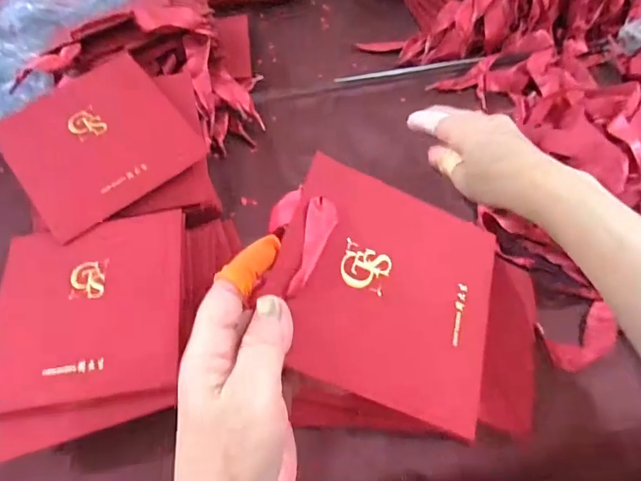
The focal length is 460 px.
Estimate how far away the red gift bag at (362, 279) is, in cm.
28.2
